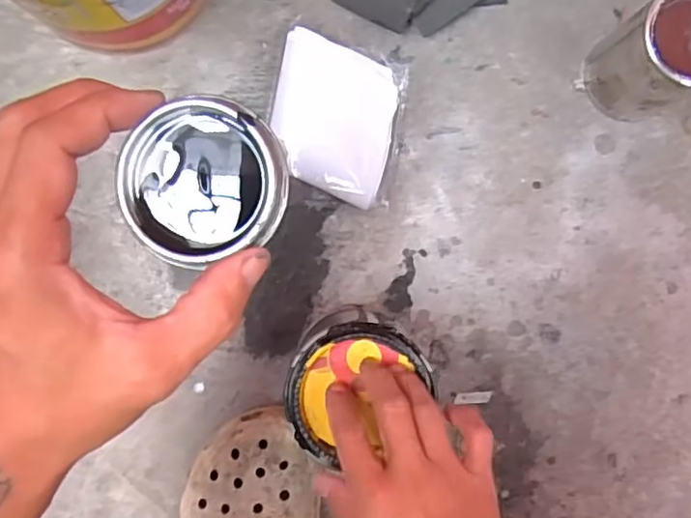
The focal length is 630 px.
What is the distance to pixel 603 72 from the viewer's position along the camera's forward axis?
48.3 cm

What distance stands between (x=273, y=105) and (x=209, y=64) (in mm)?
66

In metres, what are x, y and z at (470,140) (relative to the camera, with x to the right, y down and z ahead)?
(0.103, -0.098, 0.518)

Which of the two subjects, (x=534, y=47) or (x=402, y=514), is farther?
(x=534, y=47)

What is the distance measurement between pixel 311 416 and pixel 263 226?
0.222 m

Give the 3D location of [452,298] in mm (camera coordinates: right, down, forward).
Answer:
(89, 33, 524)

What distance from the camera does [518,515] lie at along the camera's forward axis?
534 mm

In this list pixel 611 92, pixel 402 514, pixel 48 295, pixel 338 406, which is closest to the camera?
pixel 48 295

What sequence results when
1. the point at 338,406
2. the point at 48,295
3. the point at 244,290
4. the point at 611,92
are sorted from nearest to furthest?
the point at 48,295 → the point at 244,290 → the point at 338,406 → the point at 611,92

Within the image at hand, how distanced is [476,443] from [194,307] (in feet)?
0.715

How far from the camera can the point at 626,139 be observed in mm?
519

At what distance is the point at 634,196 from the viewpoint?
1.693ft

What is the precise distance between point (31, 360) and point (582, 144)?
1.470ft

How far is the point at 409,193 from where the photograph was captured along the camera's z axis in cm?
52.0

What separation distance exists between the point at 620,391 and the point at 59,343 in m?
0.461

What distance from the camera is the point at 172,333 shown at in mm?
218

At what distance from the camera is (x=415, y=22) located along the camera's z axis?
1.659ft

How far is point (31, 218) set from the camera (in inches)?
8.00

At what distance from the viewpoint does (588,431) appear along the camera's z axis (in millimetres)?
529

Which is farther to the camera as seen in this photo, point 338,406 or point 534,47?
point 534,47

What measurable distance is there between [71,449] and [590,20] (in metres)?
0.494

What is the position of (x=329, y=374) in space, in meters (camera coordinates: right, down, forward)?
(-0.011, 0.078, 0.422)
